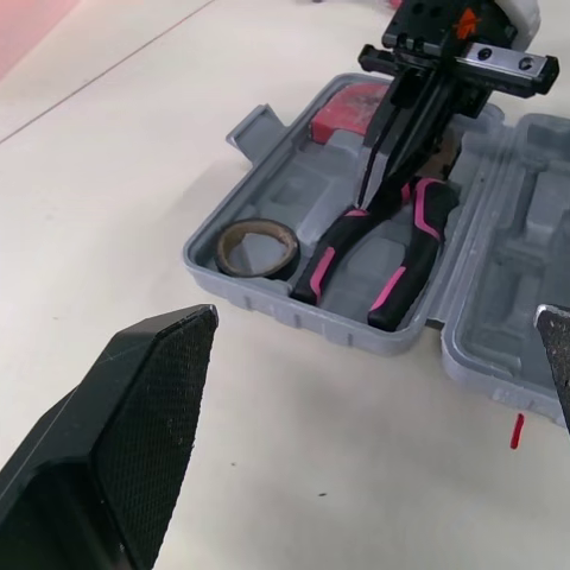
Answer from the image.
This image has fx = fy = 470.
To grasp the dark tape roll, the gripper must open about 1.6 in.
